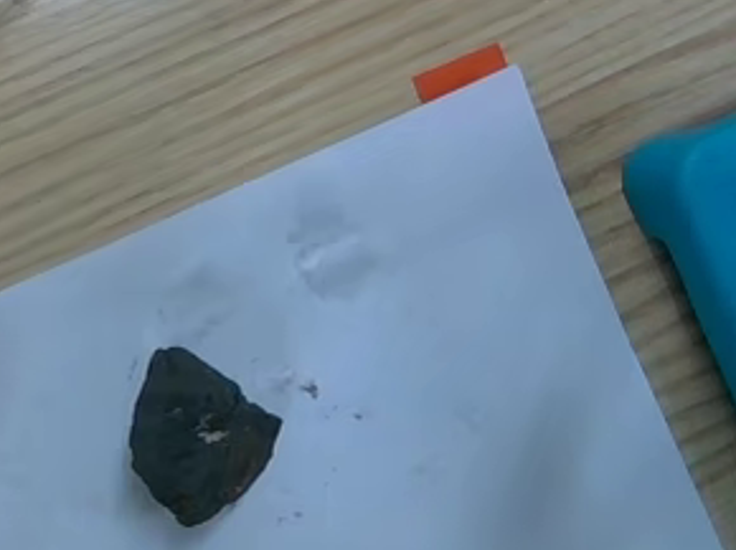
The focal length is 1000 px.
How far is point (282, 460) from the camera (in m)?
0.18
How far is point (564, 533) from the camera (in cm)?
18.5
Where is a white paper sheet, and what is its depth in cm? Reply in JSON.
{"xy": [473, 543], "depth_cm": 18.2}
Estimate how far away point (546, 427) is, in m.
0.19
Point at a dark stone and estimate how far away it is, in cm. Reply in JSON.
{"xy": [201, 442], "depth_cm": 16.2}
